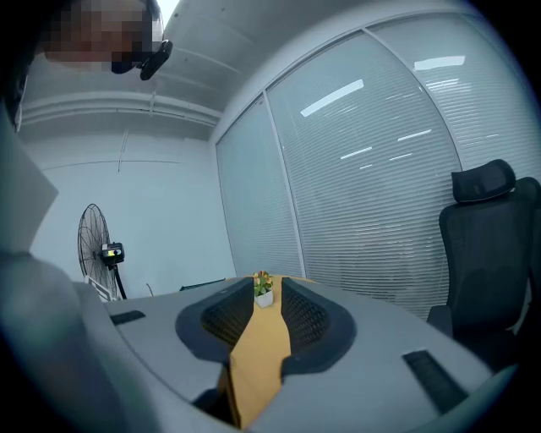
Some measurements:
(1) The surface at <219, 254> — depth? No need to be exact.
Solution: 1.7 metres.
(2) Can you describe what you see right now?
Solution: I see a grey table with a yellow strip down the middle and a small potted plant on it, my dark gripper fingers in front, a black office chair on the right, a fan on the left, glass panels with blinds behind, and part of a person at the upper left.
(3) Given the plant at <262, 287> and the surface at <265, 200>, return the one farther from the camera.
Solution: The surface at <265, 200>.
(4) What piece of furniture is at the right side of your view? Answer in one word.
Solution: Chair
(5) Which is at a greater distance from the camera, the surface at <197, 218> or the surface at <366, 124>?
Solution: The surface at <197, 218>.
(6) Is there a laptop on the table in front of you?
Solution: No, I don't see a laptop on the table.
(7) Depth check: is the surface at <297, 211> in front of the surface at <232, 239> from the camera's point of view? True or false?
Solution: True.
